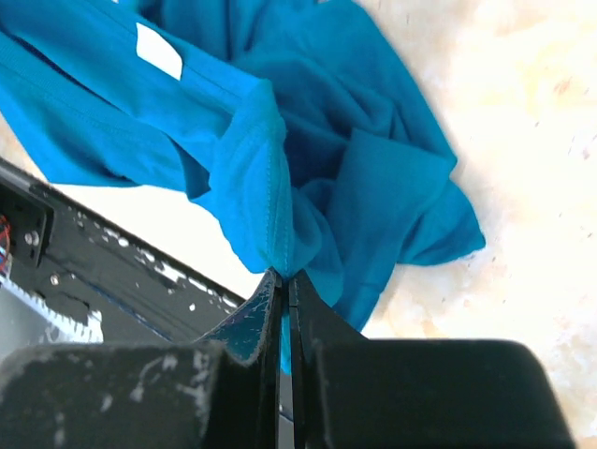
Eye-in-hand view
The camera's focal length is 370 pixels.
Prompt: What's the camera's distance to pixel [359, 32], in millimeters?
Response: 233 millimeters.

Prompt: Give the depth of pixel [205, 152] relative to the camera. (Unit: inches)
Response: 8 inches.

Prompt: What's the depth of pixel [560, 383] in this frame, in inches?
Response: 8 inches.

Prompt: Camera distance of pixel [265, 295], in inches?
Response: 4 inches.

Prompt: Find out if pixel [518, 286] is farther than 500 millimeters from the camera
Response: No.

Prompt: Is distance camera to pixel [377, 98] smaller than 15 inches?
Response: Yes.

